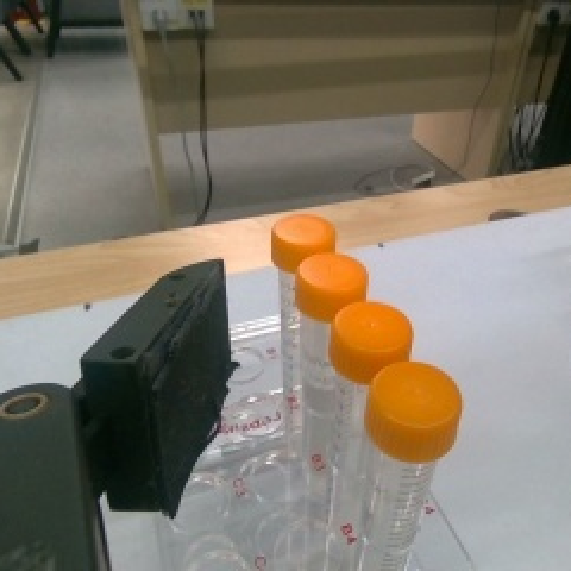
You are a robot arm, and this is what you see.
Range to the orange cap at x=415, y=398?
about 113mm
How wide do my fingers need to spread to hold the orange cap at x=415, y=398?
about 20mm
